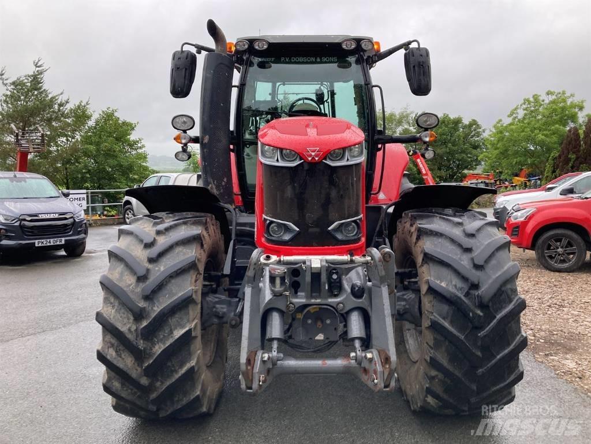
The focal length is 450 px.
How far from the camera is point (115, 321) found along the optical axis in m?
2.45

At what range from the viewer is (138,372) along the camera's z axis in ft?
8.00

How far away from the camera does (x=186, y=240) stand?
2674 mm

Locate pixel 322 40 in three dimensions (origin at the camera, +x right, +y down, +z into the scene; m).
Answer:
(0.22, -1.46, 3.63)

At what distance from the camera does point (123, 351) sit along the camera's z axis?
8.08ft

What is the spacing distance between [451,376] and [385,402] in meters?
0.80

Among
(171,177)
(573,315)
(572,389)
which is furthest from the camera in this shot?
(171,177)

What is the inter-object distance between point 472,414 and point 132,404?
2.08 m

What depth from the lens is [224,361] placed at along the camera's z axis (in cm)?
325

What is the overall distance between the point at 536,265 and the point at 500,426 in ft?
22.0

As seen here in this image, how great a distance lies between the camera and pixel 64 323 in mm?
5266

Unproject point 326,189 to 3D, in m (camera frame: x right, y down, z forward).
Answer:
(0.19, -0.20, 2.72)

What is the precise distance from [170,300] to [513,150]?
178 feet

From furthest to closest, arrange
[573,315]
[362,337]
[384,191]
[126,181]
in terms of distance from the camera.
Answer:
1. [126,181]
2. [573,315]
3. [384,191]
4. [362,337]

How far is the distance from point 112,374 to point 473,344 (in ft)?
6.60

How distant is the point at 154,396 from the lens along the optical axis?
8.09ft

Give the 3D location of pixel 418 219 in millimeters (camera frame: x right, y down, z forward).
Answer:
(802, -17, 2953)

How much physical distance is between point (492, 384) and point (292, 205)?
1.52 meters

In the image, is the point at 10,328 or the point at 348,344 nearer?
the point at 348,344

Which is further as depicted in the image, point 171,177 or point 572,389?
point 171,177

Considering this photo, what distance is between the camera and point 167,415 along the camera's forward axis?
8.48 feet

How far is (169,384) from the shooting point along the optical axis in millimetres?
2461
